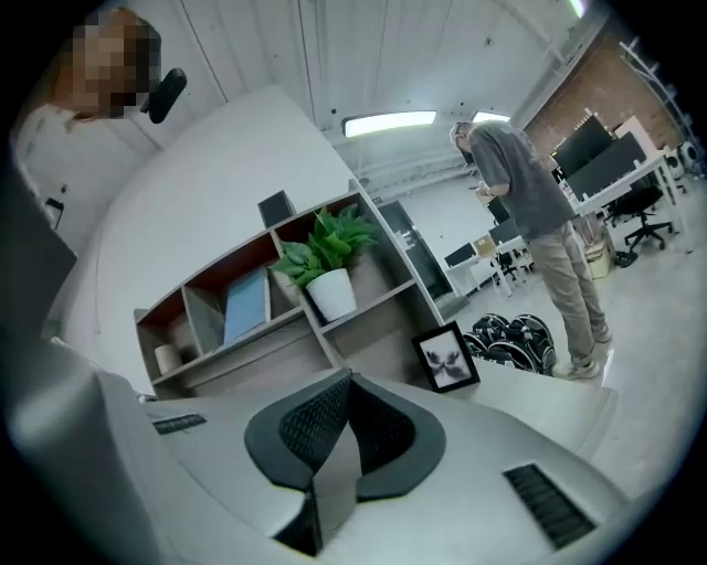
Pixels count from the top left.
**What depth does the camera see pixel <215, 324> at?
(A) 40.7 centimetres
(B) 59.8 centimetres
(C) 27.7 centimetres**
(A)

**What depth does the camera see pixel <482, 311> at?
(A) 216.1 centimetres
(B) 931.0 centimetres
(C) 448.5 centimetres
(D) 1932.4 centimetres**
(A)

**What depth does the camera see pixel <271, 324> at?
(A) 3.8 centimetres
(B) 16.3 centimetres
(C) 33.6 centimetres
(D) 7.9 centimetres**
(C)

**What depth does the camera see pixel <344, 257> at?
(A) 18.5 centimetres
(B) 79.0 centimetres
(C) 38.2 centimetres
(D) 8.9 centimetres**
(C)

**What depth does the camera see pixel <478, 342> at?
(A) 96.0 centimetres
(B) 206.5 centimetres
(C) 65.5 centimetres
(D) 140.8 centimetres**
(A)

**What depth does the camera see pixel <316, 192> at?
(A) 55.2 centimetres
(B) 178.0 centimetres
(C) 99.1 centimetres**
(A)

